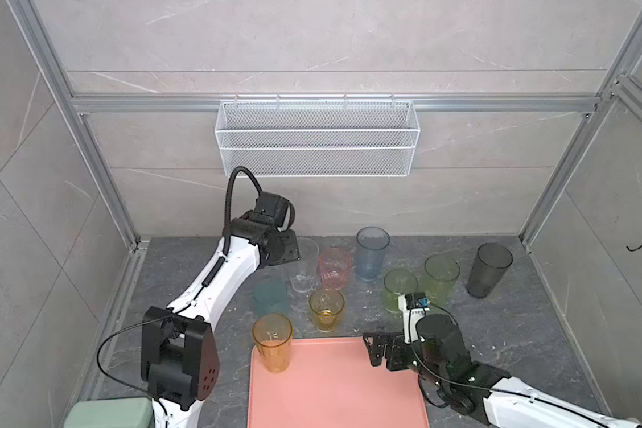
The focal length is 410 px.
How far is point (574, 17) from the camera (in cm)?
82.6
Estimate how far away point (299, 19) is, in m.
0.818
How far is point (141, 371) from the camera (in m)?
0.581
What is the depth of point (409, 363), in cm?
75.0
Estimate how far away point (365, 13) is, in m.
0.813
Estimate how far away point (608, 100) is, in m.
0.925
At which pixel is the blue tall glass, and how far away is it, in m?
(371, 245), 1.034 m
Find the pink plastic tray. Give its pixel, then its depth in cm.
(328, 391), 92.7 cm
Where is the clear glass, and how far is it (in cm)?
(301, 284), 109.4 cm
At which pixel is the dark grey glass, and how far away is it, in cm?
(493, 260), 100.5 cm
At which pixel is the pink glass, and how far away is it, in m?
(335, 264), 1.109 m
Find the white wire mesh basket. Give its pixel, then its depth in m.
(277, 145), 0.958 m
